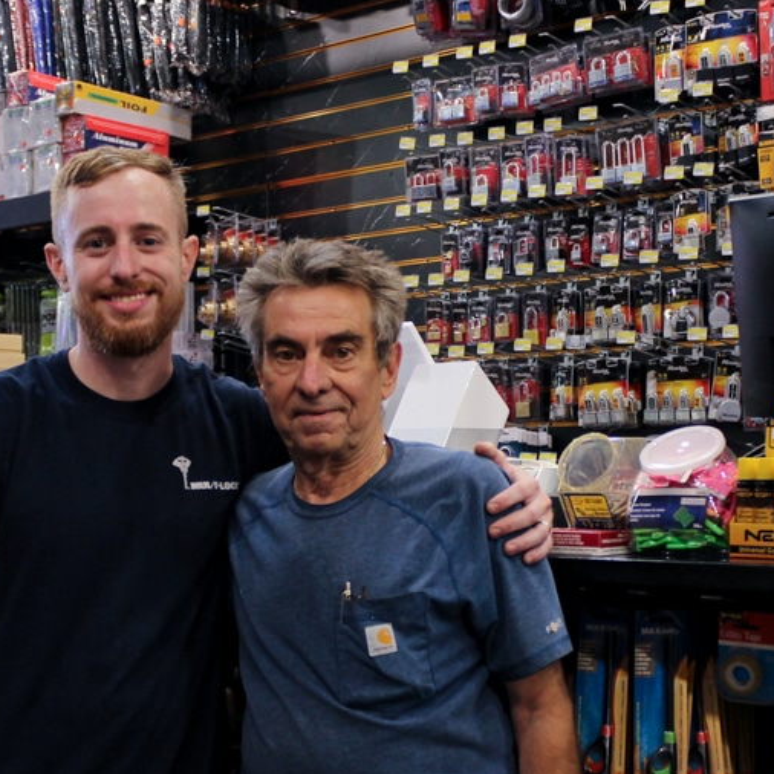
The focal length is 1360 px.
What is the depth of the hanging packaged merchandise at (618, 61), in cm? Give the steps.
Edge pixels: (584, 61), (652, 61)
True size ≈ 21.8 cm
Apparent size = 652 - 584 = 68 px
Depth = focal length * true size / apparent size = 1360 * 21.8 / 68 = 436.0 cm
